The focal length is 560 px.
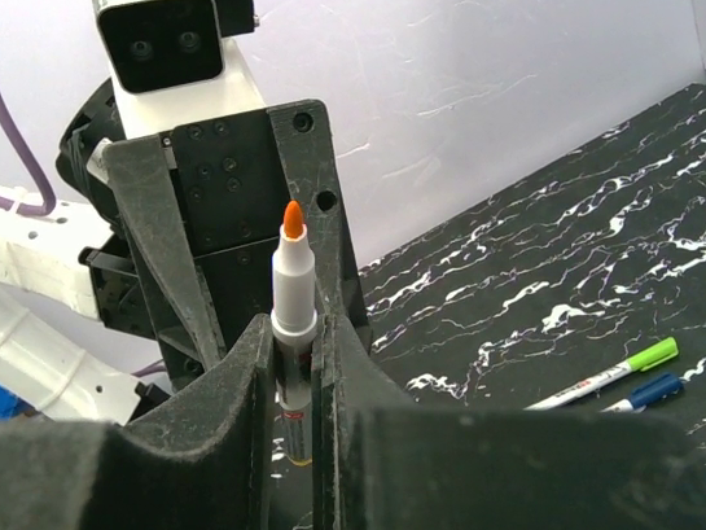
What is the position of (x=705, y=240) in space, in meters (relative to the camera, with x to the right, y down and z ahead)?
(0.333, -0.023, 0.541)

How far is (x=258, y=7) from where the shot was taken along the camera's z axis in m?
0.637

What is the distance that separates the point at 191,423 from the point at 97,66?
2.196 feet

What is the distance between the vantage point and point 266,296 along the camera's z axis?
22.3cm

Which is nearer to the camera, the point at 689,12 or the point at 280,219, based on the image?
the point at 280,219

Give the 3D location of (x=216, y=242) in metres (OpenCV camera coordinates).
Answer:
(-0.053, -0.009, 0.215)

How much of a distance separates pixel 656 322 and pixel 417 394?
0.734 ft

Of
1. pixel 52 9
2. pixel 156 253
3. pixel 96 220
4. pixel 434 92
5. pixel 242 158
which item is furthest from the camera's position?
pixel 434 92

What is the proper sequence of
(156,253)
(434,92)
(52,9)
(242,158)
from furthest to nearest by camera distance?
1. (434,92)
2. (52,9)
3. (242,158)
4. (156,253)

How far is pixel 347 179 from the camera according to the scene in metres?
0.756

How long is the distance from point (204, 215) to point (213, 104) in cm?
4.7

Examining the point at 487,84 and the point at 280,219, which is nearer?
the point at 280,219

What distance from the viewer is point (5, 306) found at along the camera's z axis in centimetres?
44.5

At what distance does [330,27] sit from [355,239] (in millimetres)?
281

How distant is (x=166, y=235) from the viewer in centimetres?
19.5

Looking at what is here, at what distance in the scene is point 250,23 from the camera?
21.4cm

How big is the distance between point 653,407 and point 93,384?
0.456 m

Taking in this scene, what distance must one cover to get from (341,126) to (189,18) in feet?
1.745

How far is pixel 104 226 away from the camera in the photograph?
350 mm

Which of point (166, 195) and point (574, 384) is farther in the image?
point (574, 384)

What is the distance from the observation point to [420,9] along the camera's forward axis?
670 millimetres

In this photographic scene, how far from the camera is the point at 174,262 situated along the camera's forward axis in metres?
0.192

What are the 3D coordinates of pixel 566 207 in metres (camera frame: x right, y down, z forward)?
(0.252, -0.068, 0.673)
